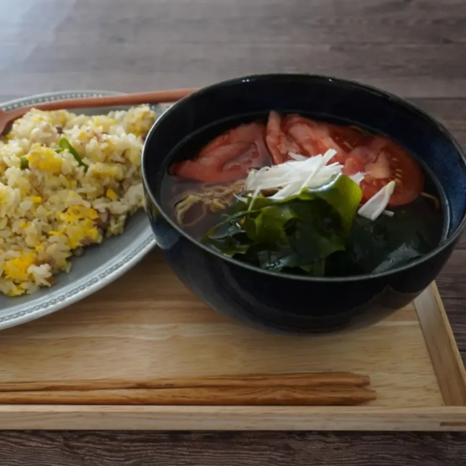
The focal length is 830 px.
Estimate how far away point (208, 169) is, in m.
0.424
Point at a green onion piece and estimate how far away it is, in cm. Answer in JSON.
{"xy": [72, 151], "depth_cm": 44.9}
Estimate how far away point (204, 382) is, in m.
0.381
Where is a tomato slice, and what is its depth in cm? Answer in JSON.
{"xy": [227, 156], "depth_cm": 43.1}
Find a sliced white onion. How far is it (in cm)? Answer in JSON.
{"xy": [294, 175], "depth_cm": 40.0}
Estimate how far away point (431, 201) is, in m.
0.406
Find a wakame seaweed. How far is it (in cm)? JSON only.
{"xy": [289, 228], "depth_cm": 37.0}
